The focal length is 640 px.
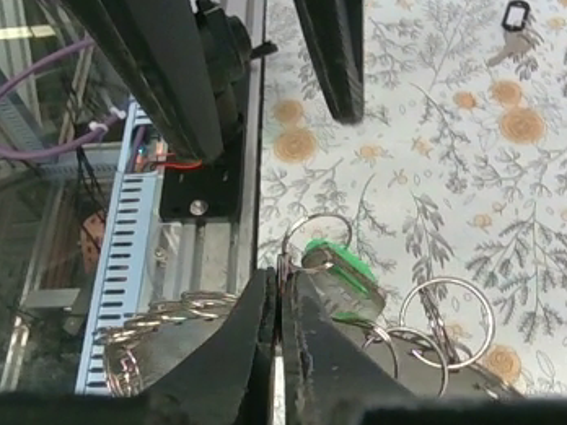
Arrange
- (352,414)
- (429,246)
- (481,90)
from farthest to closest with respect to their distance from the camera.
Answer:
(481,90), (429,246), (352,414)

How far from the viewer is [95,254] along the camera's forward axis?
1.787 ft

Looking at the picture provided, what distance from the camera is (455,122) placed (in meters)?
0.572

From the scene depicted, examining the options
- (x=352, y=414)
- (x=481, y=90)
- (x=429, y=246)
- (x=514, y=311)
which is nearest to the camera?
(x=352, y=414)

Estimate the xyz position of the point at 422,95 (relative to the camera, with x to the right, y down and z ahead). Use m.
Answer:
(0.130, -0.110, 0.594)

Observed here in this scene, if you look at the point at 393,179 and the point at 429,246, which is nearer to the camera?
the point at 429,246

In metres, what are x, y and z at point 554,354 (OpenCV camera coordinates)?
(0.195, 0.102, 0.456)

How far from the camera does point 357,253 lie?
51.6 cm

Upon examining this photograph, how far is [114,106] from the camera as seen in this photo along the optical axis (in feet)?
2.068

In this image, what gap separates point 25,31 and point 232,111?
0.309 m

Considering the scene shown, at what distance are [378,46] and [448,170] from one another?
16.2 cm

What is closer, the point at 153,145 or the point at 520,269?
the point at 520,269

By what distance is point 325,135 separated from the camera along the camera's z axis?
58.1 centimetres

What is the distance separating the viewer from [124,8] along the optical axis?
130mm

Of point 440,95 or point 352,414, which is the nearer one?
point 352,414

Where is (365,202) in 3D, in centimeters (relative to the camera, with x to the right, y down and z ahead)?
(7.0, -0.8, 54.1)

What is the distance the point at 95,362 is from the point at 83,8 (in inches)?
16.12

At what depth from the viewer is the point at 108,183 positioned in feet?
1.914

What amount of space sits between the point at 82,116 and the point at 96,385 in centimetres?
27.6

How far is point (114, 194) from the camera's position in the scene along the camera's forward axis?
22.52 inches

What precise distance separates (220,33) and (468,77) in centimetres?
25.9

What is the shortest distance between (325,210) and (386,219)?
2.05 inches

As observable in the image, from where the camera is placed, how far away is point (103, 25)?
0.129 metres
